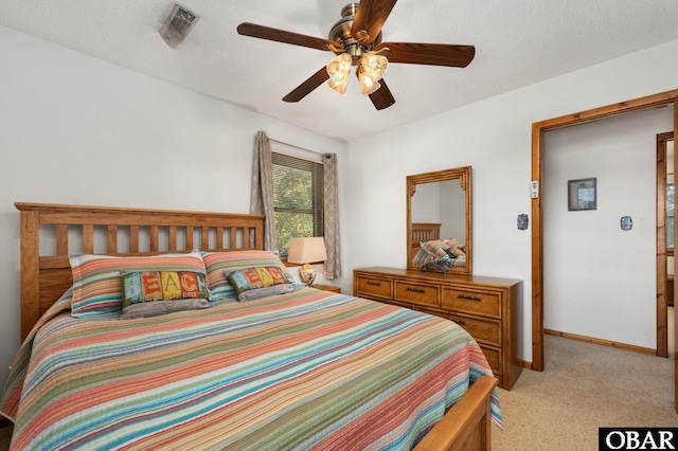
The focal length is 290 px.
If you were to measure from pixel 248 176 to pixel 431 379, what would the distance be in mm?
2625

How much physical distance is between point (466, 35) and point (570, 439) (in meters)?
2.61

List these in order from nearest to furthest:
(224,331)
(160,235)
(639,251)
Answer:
(224,331) < (160,235) < (639,251)

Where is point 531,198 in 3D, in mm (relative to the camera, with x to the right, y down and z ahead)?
(1746, -245, 2607)

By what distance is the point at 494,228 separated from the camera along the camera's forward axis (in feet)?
9.38

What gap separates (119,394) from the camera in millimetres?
780

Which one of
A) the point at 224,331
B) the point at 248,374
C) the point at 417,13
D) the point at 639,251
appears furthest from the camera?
the point at 639,251

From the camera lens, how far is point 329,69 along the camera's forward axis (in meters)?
1.56

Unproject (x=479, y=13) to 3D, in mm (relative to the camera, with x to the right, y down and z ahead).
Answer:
(855, -1294, 1750)

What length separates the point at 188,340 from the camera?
1193 mm

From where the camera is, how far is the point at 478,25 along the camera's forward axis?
1857 millimetres

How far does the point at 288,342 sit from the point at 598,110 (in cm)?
289

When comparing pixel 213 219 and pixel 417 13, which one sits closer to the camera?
pixel 417 13

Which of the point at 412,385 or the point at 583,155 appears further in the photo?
the point at 583,155

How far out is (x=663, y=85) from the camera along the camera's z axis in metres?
2.05

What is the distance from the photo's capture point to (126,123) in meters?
2.30

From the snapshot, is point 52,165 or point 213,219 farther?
point 213,219

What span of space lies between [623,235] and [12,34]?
546 cm

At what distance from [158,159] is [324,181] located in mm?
1900

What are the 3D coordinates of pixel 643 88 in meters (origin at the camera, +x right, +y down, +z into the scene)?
(2.25, -1.01, 2.12)

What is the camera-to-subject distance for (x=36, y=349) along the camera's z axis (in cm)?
123

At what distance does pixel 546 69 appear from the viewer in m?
2.37

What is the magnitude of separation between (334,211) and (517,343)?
7.93 feet
